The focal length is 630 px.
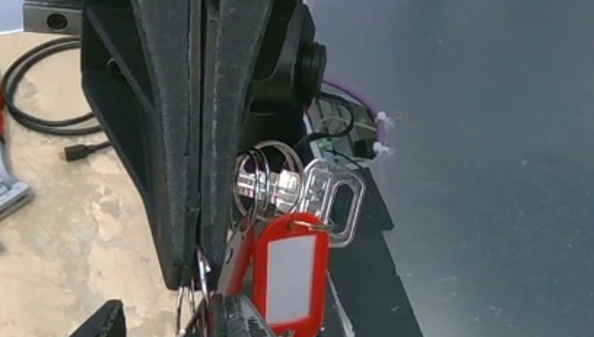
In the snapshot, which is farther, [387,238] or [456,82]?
[456,82]

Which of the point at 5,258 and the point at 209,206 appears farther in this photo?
the point at 5,258

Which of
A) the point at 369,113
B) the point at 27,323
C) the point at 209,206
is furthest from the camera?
the point at 369,113

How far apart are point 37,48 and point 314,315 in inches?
22.25

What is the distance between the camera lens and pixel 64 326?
0.438m

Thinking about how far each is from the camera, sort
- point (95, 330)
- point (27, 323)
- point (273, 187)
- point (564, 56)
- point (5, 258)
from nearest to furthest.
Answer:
1. point (95, 330)
2. point (273, 187)
3. point (27, 323)
4. point (5, 258)
5. point (564, 56)

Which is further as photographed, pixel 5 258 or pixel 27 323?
pixel 5 258

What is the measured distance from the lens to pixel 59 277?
46.4cm

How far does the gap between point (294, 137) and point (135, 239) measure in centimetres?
15.1

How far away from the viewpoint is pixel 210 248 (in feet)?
0.441

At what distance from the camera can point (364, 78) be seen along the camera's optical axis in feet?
2.044

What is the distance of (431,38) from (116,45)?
1.821 ft

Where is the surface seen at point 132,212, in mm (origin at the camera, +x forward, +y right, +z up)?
(510, -138, -37)

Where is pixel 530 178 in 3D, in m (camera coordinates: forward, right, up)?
(0.544, 0.188, -0.009)

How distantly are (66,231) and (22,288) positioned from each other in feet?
0.195

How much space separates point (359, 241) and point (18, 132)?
1.089 ft

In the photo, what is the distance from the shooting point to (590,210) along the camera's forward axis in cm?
52.3

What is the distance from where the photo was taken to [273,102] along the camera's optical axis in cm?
45.5

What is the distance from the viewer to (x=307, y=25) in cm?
46.5

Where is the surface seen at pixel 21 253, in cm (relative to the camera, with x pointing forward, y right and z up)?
(47.7, -22.2, -6.8)

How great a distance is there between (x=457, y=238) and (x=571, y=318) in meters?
0.094

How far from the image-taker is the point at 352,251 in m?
0.486

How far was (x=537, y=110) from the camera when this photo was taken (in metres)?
0.600
